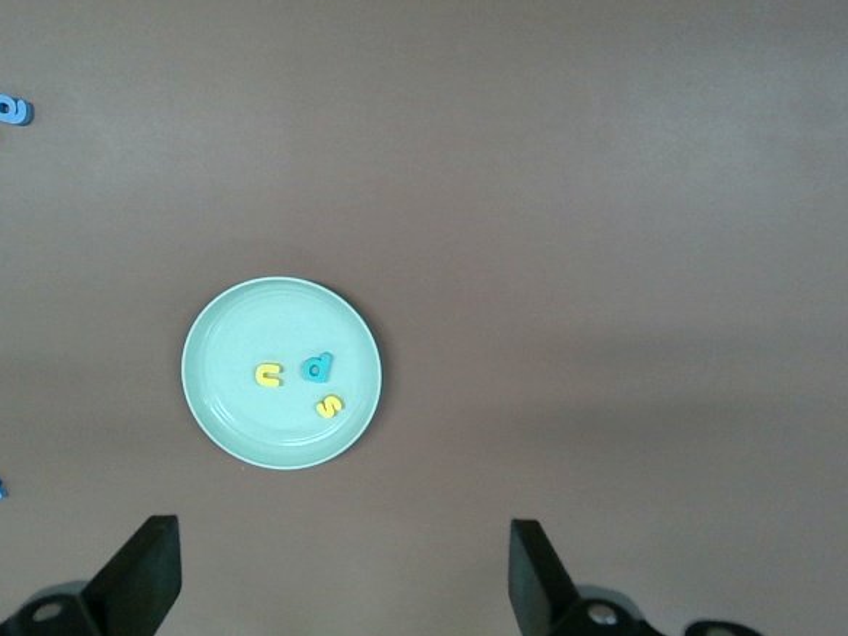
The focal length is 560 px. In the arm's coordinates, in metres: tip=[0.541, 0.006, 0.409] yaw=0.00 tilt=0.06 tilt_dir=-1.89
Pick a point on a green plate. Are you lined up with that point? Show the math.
Green plate: at (282, 373)
Spot straight below the gripper: (379, 316)
Error right in the picture ≈ -0.100 m
Error up in the picture ≈ -0.058 m
Picture right, in the arm's axes = (cos(yaw), sin(yaw)) = (cos(0.00), sin(0.00)) = (1.000, 0.000)
Picture up, in the arm's axes = (-sin(yaw), cos(yaw)) = (0.000, 1.000)
Move = error right × picture right + error up × picture up = -0.100 × (1.000, 0.000) + (-0.058) × (0.000, 1.000) = (-0.100, -0.058) m
Target = tip + move = (0.541, 0.006) + (-0.100, -0.058) = (0.441, -0.052) m
Distance to move = √((-0.100)² + (-0.058)²) = 0.116 m
Lined up (within 0.02 m)? 0.116 ≥ 0.02, so no
